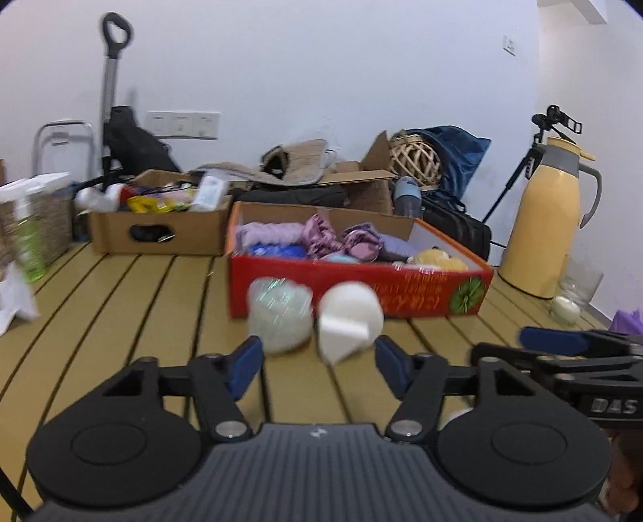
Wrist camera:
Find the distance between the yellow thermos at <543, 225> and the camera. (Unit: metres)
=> About 0.433 metres
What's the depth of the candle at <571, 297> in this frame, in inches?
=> About 14.6 inches
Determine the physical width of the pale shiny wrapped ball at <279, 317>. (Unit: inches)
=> About 2.1 inches
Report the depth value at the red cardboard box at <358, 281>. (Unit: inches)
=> About 11.7 inches
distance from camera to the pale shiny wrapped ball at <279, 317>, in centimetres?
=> About 23.5 centimetres
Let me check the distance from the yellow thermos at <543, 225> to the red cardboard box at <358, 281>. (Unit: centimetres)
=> About 40.3 centimetres
